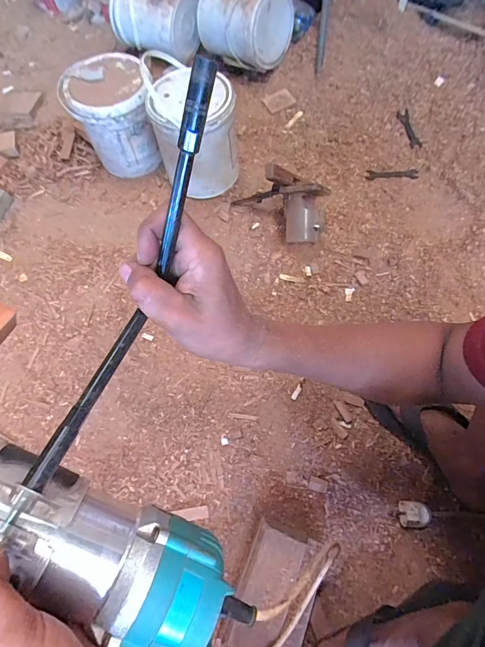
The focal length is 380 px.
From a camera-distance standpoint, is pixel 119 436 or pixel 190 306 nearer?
pixel 190 306

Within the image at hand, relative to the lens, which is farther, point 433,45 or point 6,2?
point 6,2

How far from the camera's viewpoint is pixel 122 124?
84.9 centimetres

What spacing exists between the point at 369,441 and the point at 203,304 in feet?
1.75

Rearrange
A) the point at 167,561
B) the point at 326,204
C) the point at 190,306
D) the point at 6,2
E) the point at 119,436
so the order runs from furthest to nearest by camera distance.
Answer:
the point at 6,2 → the point at 326,204 → the point at 119,436 → the point at 190,306 → the point at 167,561

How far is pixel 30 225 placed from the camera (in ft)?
3.12

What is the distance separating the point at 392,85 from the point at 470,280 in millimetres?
678

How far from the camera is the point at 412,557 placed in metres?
0.59

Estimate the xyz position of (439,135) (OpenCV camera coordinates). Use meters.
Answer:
(0.541, -0.516, 1.035)

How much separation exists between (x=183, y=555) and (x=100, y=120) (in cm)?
88.6

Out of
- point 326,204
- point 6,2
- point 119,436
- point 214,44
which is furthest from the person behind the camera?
point 6,2

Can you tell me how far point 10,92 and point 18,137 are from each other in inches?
10.02

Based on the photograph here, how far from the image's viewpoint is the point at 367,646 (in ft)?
1.64

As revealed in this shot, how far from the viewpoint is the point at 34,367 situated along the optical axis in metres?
0.77

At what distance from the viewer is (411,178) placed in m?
0.96

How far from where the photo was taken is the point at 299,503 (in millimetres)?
630

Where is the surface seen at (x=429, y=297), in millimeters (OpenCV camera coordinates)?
(397, -56, 800)

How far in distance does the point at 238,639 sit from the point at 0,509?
0.49 meters

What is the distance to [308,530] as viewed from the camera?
0.61 meters

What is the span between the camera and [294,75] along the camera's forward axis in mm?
1150

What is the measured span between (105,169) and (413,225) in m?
0.81

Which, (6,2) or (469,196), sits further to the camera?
(6,2)

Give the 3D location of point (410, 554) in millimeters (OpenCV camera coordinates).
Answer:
(264, 363, 593)
